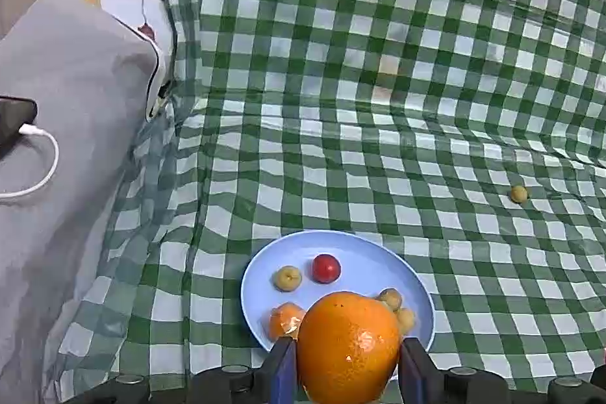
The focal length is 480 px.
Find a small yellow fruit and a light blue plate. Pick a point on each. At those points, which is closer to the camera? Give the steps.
Small yellow fruit: at (286, 280), depth: about 48.1 cm
Light blue plate: at (369, 265), depth: about 53.9 cm
Compare the depths: 48.1 < 53.9
Answer: small yellow fruit
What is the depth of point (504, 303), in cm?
55.4
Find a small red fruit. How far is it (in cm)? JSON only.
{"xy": [326, 268], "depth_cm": 50.1}
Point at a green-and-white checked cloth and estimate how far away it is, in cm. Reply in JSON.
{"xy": [398, 42], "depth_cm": 74.5}
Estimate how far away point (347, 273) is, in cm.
52.5
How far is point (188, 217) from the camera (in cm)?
50.9
